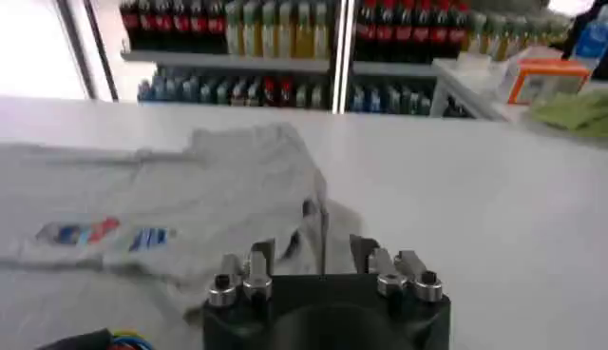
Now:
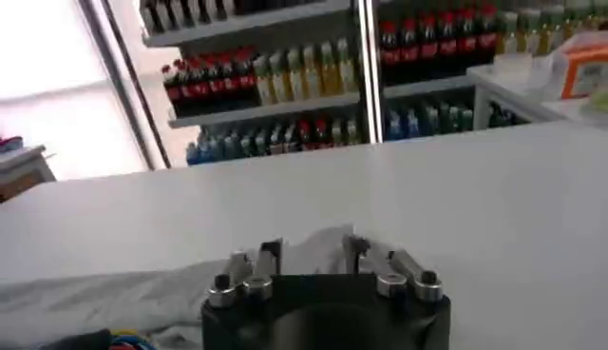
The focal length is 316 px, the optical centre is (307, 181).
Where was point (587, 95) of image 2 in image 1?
[528, 104]
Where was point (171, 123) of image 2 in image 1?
[124, 54]
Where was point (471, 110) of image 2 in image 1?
[430, 100]
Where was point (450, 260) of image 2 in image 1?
[391, 225]
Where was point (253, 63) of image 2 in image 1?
[225, 7]
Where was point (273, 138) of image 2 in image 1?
[235, 92]
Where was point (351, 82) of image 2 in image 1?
[324, 49]
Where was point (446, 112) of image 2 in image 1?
[407, 97]
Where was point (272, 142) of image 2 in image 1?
[233, 95]
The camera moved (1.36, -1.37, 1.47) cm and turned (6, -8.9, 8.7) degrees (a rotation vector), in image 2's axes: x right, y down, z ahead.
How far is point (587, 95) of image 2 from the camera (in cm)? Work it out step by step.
Match in image 1: (528, 104)
Lens distortion: small
With the camera's turn undone = (528, 104) rotated by (-6, 8.9, -8.7) degrees = (589, 91)
Disparity in y = 91 - 95 = -4 px, too small to triangulate
Depth by eye ~ 66.2 cm
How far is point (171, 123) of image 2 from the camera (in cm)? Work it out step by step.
Match in image 1: (124, 54)
Lens distortion: small
With the camera's turn undone = (124, 54) rotated by (-6, 8.9, -8.7) degrees = (176, 121)
Disparity in x = 176 - 171 = 5 px, too small to triangulate
Depth by eye ~ 145.4 cm
